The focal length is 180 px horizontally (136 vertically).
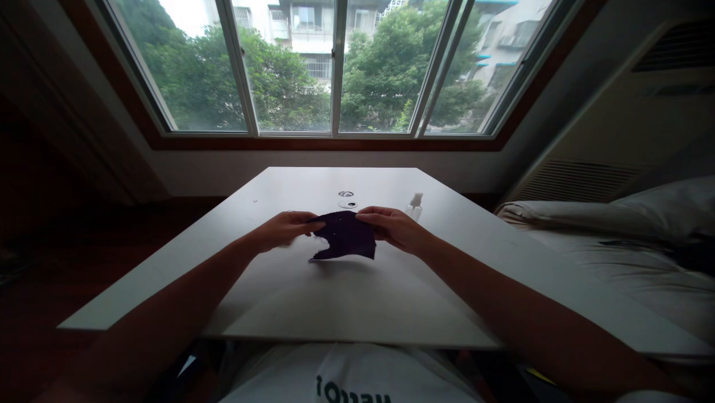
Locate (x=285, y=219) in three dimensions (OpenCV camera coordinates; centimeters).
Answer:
(-12.8, 4.2, 29.8)

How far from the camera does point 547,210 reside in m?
1.43

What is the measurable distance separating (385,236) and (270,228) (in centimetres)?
19.5

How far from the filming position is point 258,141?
1572 mm

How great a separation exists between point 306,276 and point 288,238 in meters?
0.11

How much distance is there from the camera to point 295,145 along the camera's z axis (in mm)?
1789

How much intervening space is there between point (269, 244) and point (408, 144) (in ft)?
6.47

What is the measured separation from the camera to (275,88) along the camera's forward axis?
5532 millimetres

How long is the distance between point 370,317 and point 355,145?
1.91 meters

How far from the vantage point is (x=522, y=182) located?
2.09 m

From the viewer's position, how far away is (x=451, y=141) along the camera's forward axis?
1.86 m

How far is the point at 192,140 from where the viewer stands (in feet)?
4.66

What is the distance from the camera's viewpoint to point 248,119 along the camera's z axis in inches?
51.22

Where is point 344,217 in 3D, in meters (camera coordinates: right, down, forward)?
(-0.024, 0.038, 0.318)

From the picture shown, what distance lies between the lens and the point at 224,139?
1.50m

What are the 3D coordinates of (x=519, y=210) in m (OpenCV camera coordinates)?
(1.066, 0.084, 1.413)

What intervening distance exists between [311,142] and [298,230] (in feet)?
5.77
